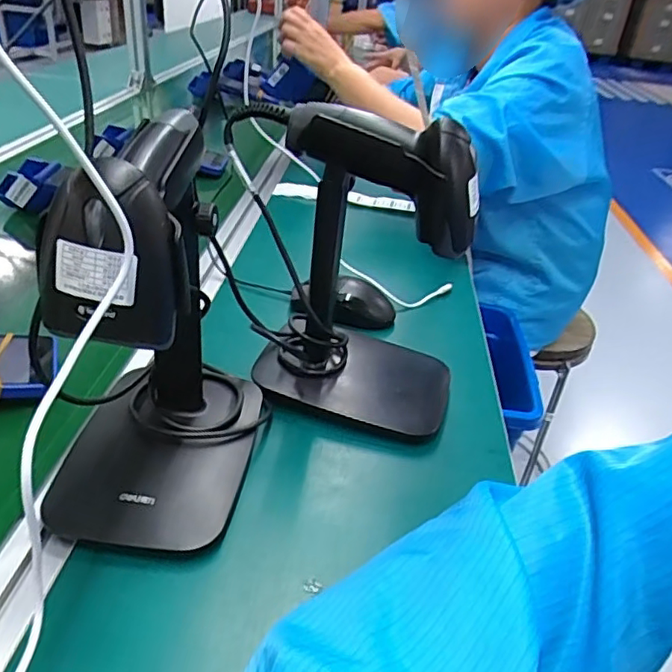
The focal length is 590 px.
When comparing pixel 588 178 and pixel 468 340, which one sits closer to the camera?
pixel 468 340

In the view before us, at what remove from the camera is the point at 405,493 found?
0.445 metres

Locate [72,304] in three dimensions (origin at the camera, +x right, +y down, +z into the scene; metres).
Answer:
(-0.127, -0.015, 0.285)

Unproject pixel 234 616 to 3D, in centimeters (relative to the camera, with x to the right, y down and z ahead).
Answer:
(-5.9, 16.4, 34.6)

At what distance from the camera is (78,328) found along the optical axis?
0.291 metres

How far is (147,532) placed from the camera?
1.206ft

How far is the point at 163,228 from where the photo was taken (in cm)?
28.3

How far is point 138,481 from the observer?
1.304ft

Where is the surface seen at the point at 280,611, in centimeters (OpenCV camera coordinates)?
(-3.3, 16.4, 35.3)

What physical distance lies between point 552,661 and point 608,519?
0.253 ft

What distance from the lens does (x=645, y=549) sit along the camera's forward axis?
0.296 m

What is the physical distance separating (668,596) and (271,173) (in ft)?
2.741

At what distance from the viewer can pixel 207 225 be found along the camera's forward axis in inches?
14.55

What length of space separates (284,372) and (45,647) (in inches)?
10.39

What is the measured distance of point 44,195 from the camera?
0.806 m

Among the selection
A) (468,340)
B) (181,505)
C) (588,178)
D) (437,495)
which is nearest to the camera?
(181,505)

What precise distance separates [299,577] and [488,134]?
2.228ft

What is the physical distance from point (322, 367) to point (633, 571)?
0.953ft

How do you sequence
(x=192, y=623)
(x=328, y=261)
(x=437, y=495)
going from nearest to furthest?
1. (x=192, y=623)
2. (x=437, y=495)
3. (x=328, y=261)

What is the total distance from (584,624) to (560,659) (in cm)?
2.1

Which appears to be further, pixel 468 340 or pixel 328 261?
pixel 468 340

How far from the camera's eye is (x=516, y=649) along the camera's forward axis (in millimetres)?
269

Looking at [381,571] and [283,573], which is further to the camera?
[283,573]
